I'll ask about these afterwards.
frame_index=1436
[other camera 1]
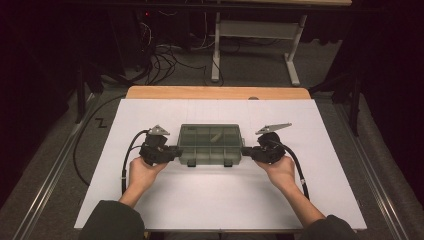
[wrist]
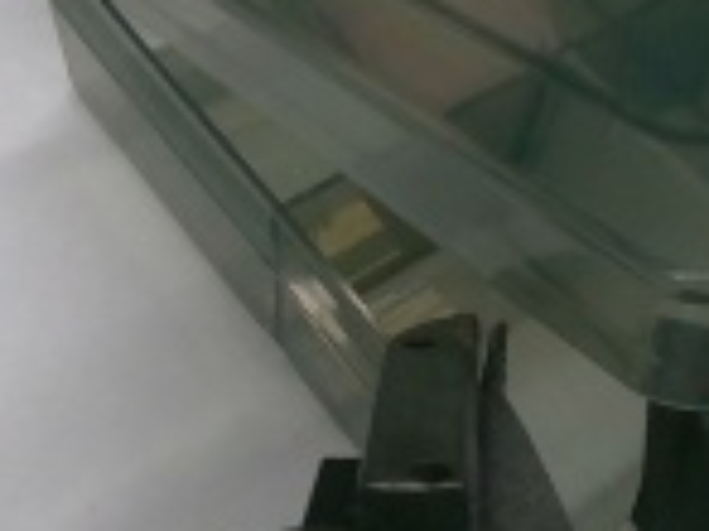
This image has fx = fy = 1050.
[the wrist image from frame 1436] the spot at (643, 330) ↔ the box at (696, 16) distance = 7.9 cm
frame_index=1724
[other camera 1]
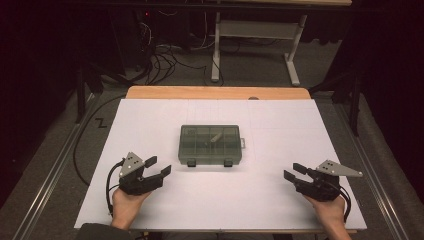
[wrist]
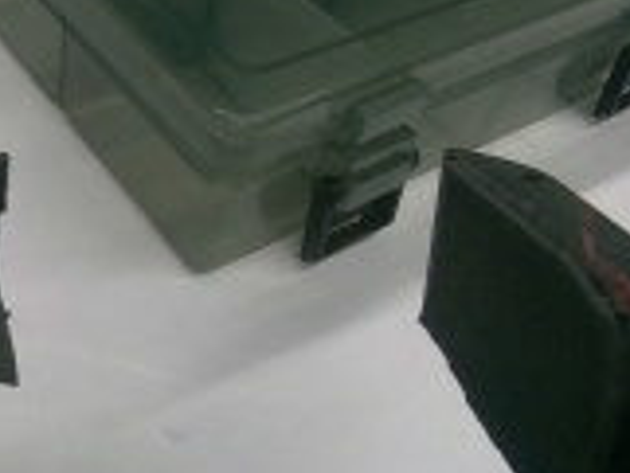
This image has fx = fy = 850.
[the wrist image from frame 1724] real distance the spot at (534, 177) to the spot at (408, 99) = 9.3 cm
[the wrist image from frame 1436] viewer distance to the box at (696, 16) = 14.9 cm
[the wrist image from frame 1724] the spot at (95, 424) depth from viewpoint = 16.3 cm
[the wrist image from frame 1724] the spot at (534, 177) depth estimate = 9.6 cm
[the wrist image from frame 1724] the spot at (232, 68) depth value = 17.1 cm
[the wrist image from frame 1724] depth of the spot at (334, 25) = 20.0 cm
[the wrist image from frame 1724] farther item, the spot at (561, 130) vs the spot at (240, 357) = the spot at (561, 130)
